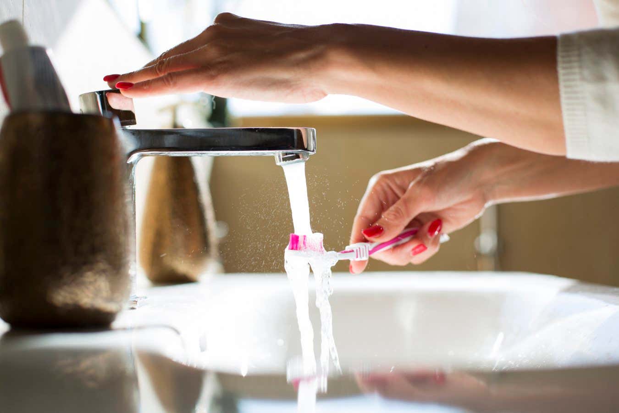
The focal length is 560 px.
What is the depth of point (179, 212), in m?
0.624
